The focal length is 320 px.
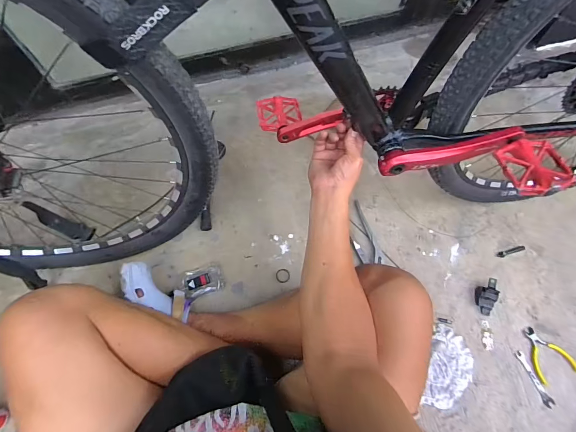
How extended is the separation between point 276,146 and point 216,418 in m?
0.672

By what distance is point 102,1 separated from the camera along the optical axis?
31.1cm

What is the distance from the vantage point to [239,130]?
93.6 cm

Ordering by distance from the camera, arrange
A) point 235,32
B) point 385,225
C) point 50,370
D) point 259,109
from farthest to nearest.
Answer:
point 235,32
point 385,225
point 259,109
point 50,370

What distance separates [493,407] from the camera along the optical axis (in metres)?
0.687

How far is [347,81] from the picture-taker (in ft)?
1.450

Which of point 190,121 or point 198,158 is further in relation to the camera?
point 198,158

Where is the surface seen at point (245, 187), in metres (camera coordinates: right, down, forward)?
(-0.119, -0.081, 0.908)

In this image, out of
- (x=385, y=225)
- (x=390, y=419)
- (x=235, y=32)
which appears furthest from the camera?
(x=235, y=32)

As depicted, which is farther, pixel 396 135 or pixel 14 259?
pixel 14 259

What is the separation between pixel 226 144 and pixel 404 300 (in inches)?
25.93

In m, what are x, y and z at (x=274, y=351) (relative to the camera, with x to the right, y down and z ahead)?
(-0.026, 0.252, 0.598)

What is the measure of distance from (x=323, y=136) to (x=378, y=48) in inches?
29.37

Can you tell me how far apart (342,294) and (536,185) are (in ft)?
1.017

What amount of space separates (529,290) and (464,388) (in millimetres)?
299

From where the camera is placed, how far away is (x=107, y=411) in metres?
0.479

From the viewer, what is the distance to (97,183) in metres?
0.881

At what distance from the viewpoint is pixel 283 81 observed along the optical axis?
1.020m

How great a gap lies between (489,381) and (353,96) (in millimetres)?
679

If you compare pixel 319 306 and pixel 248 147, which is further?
pixel 248 147

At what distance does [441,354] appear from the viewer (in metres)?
0.702

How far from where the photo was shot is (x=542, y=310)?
0.770m

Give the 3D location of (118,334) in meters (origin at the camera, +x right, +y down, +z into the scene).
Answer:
(-0.270, 0.188, 0.513)
